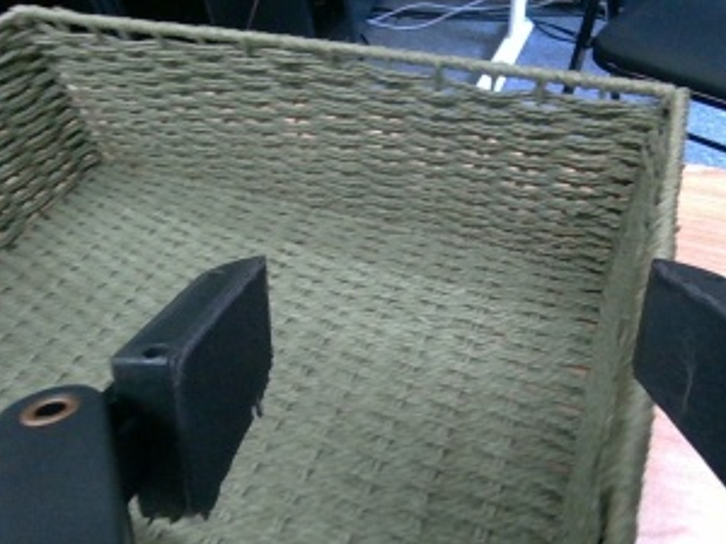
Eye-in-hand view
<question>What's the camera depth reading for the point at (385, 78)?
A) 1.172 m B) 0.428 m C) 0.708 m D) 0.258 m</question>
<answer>D</answer>
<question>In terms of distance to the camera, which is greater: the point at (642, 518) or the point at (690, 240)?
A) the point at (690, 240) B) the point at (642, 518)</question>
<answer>A</answer>
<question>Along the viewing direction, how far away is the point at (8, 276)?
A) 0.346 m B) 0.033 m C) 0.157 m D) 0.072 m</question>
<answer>A</answer>
